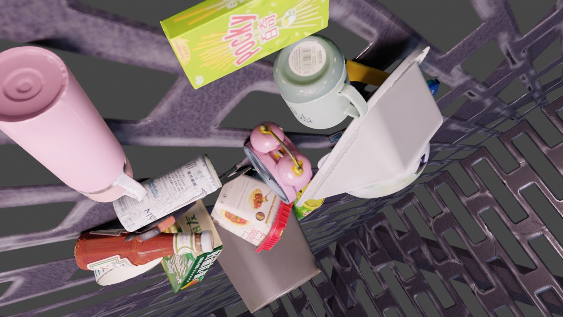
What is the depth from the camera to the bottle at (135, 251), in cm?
63.4
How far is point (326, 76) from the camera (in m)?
0.437
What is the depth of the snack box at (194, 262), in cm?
77.3
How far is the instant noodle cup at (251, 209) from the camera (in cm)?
72.0
